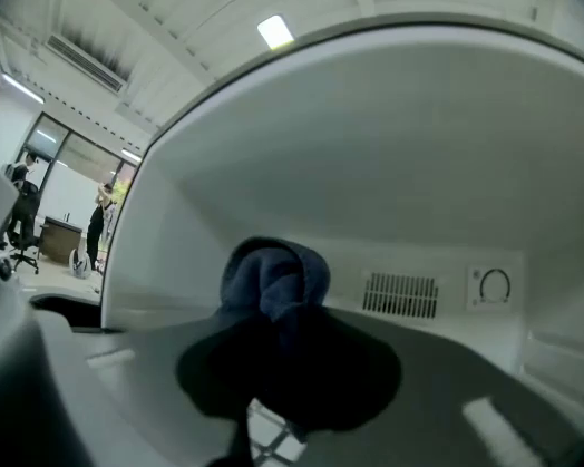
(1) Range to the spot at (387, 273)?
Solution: I'd estimate 18.6 cm.
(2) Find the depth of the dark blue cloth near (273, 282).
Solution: Maybe 10.1 cm.
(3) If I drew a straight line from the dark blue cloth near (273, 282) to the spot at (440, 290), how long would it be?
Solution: Somewhere around 19.2 cm.
